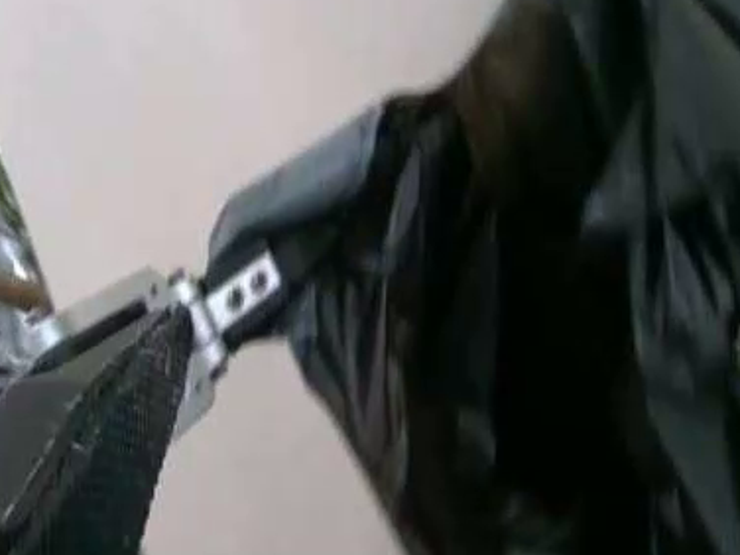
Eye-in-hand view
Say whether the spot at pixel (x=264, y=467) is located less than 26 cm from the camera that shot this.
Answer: no
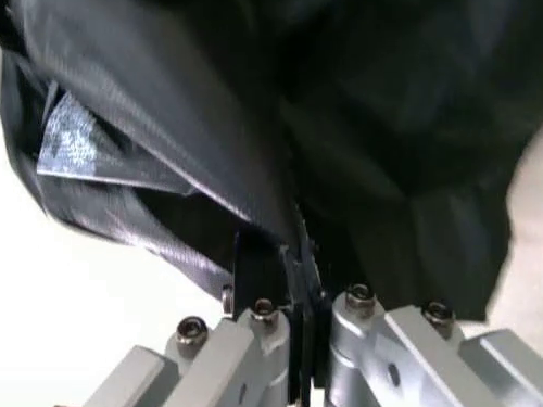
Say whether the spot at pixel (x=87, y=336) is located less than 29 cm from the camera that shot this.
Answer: no
